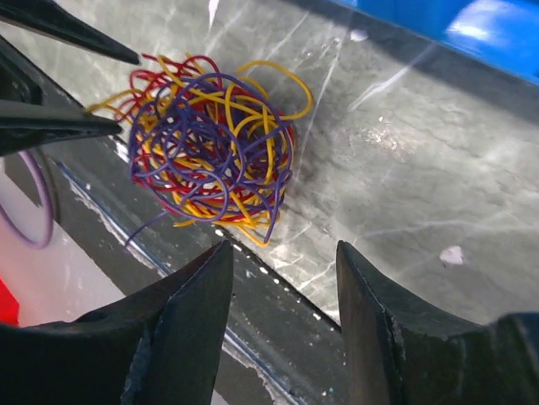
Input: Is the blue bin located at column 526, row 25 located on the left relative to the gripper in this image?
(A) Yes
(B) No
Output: B
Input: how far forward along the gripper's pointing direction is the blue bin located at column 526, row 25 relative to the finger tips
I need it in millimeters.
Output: 8 mm
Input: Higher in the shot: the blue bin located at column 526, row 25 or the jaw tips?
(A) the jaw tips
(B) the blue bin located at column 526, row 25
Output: B
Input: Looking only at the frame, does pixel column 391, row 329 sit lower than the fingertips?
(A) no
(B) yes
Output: B
